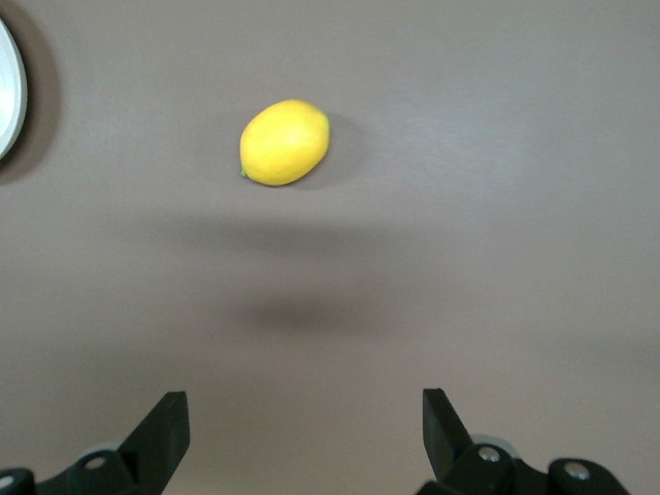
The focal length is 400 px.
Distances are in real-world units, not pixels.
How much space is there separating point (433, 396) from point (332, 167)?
25.1 cm

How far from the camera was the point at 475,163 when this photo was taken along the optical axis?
33.8 centimetres

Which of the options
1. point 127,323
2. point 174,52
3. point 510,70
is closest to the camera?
point 510,70

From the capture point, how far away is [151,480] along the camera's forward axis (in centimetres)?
11.7

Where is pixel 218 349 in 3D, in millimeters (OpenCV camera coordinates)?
(-111, 97, 385)

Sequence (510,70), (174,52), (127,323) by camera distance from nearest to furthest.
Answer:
(510,70) < (174,52) < (127,323)

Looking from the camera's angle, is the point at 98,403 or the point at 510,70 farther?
the point at 98,403

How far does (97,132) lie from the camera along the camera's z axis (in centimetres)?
37.5

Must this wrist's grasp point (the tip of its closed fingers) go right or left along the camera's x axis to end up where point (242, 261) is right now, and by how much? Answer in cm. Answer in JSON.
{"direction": "left", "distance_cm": 7.3}

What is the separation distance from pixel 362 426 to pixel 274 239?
0.195m

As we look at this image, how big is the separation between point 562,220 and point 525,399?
16.3 centimetres

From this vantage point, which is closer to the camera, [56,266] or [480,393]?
[480,393]

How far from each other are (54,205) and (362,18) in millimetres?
340

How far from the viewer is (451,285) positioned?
0.354 m

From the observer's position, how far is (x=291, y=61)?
345 mm

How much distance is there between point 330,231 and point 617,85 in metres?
0.261

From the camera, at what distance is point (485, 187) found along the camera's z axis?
0.340 meters

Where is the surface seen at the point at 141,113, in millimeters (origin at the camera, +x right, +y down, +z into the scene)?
(-177, -126, 368)

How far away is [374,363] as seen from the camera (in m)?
0.369

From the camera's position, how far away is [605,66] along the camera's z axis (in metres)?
0.315

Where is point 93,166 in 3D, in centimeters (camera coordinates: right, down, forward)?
(-22.9, -7.9, 37.9)

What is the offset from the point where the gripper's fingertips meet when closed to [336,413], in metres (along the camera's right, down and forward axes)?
(0.015, 0.096, 0.215)

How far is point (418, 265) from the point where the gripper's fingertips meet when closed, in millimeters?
215

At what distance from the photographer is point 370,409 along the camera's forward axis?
0.374 metres

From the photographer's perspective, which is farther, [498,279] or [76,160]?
[76,160]

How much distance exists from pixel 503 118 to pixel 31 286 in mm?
478

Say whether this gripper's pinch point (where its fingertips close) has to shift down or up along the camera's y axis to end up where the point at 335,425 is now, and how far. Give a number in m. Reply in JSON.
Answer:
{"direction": "down", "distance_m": 0.109}
